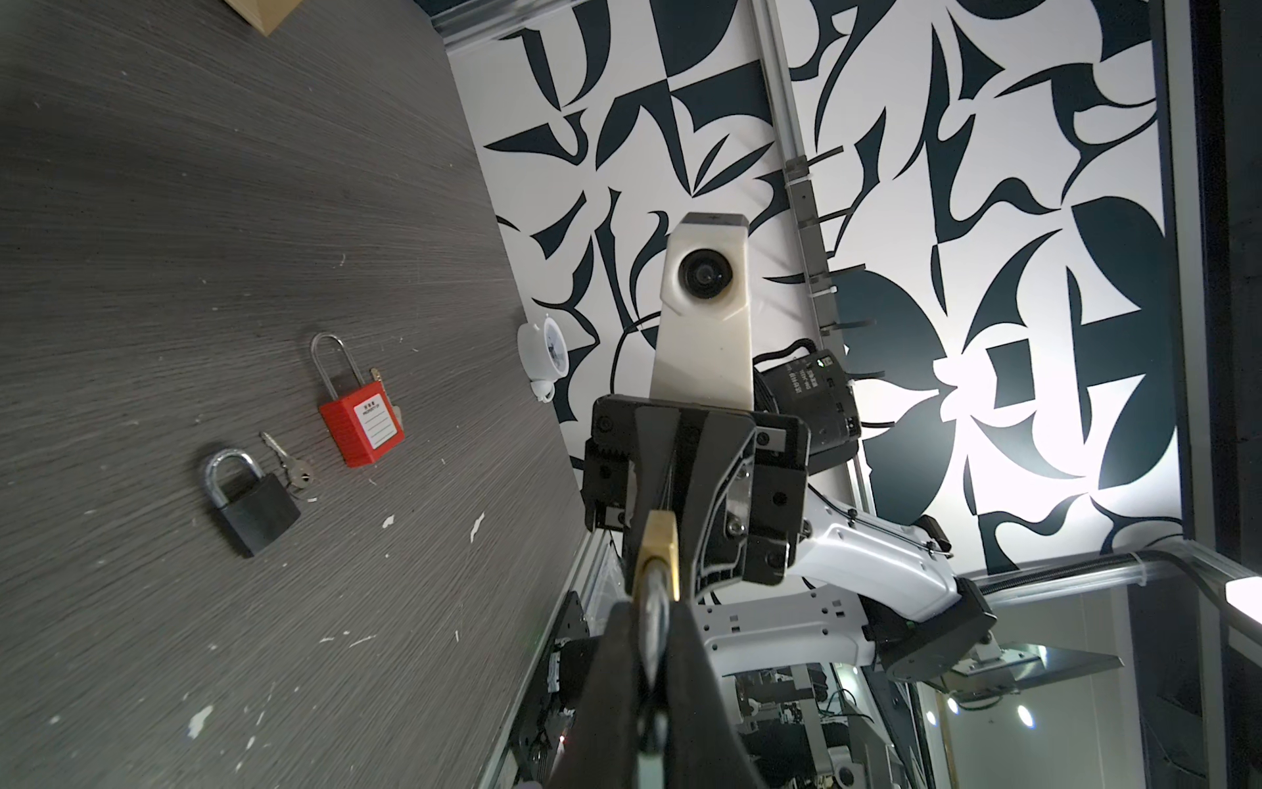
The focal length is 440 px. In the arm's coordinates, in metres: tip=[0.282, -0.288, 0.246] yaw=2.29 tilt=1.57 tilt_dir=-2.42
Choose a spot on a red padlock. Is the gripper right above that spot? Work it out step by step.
Red padlock: at (361, 417)
Going straight down, the gripper lands: left of the picture
Gap right in the picture ≈ 0.005 m
Gap up in the picture ≈ 0.198 m
Picture right, in the arm's axes = (cos(yaw), sin(yaw)) = (cos(2.29), sin(2.29)) = (-0.659, 0.752)
Picture up, in the arm's axes = (-sin(yaw), cos(yaw)) = (-0.752, -0.659)
Move = gap right × picture right + gap up × picture up = 0.005 × (-0.659, 0.752) + 0.198 × (-0.752, -0.659) = (-0.152, -0.127) m
Goal = tip + move = (0.282, -0.288) + (-0.152, -0.127) = (0.130, -0.415) m
Distance to move = √((-0.152)² + (-0.127)²) = 0.198 m
Lined up (within 0.02 m)? 0.198 ≥ 0.02, so no
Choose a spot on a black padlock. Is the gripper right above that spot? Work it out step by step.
Black padlock: at (260, 513)
Going straight down, the gripper lands: left of the picture
Gap right in the picture ≈ 0.008 m
Gap up in the picture ≈ 0.118 m
Picture right, in the arm's axes = (cos(yaw), sin(yaw)) = (cos(2.29), sin(2.29)) = (-0.659, 0.752)
Picture up, in the arm's axes = (-sin(yaw), cos(yaw)) = (-0.752, -0.659)
Move = gap right × picture right + gap up × picture up = 0.008 × (-0.659, 0.752) + 0.118 × (-0.752, -0.659) = (-0.094, -0.072) m
Goal = tip + move = (0.282, -0.288) + (-0.094, -0.072) = (0.188, -0.360) m
Distance to move = √((-0.094)² + (-0.072)²) = 0.118 m
Lined up (within 0.02 m)? 0.118 ≥ 0.02, so no
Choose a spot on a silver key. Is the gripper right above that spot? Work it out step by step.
Silver key: at (300, 469)
Going straight down, the gripper lands: left of the picture
Gap right in the picture ≈ 0.009 m
Gap up in the picture ≈ 0.159 m
Picture right, in the arm's axes = (cos(yaw), sin(yaw)) = (cos(2.29), sin(2.29)) = (-0.659, 0.752)
Picture up, in the arm's axes = (-sin(yaw), cos(yaw)) = (-0.752, -0.659)
Move = gap right × picture right + gap up × picture up = 0.009 × (-0.659, 0.752) + 0.159 × (-0.752, -0.659) = (-0.125, -0.098) m
Goal = tip + move = (0.282, -0.288) + (-0.125, -0.098) = (0.157, -0.386) m
Distance to move = √((-0.125)² + (-0.098)²) = 0.159 m
Lined up (within 0.02 m)? 0.159 ≥ 0.02, so no
